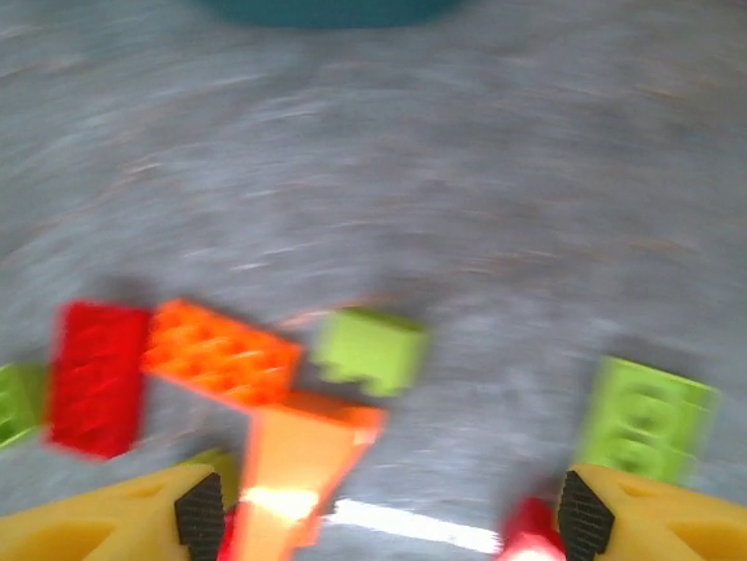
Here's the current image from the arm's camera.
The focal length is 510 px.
- If you're looking at the light green lego seen at (370, 346) in the image and want to look at the orange lego seen at (205, 351) next, which way do you shift your gaze, left or right?
= left
- Compared with panning right, does panning the camera left carry more or less chance of the orange lego seen at (205, 351) blocking the middle of the view?
= more
